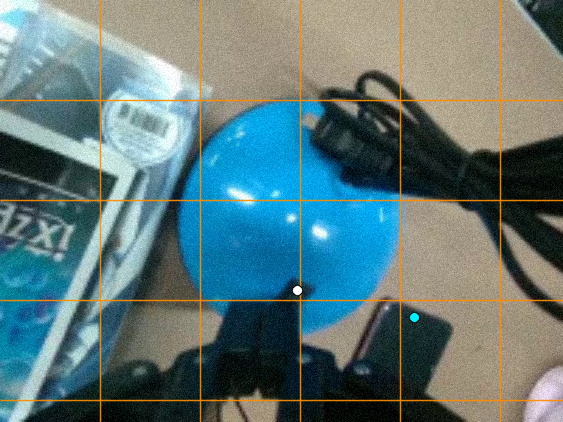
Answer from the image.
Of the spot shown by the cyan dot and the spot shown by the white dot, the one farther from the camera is the spot shown by the cyan dot.
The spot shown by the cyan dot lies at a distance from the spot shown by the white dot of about 0.12 meters.
